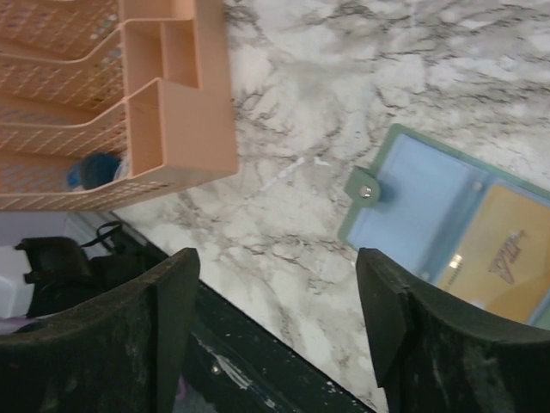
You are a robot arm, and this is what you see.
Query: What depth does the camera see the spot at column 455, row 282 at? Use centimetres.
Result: 24.4
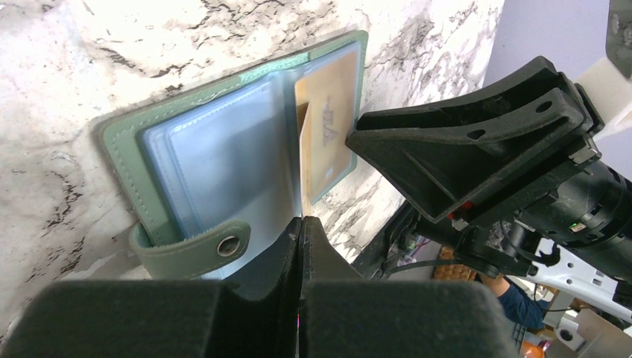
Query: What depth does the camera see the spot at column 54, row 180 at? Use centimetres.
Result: 9.9
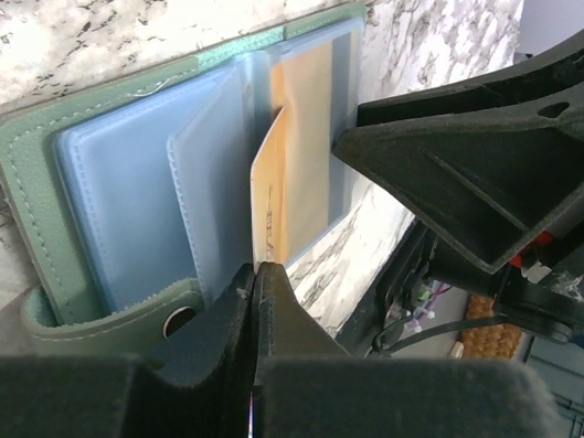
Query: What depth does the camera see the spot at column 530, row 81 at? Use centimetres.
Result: 18.9
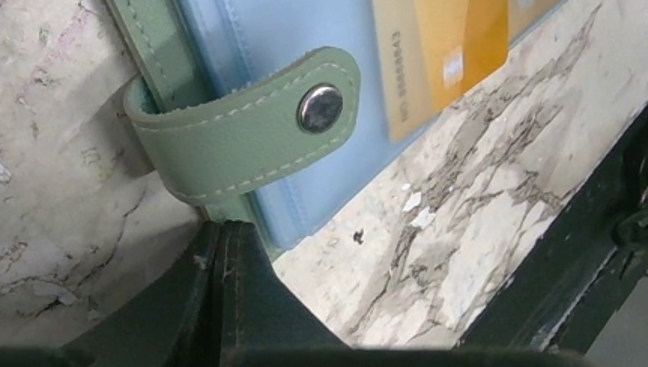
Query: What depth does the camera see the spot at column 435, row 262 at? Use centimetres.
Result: 23.2
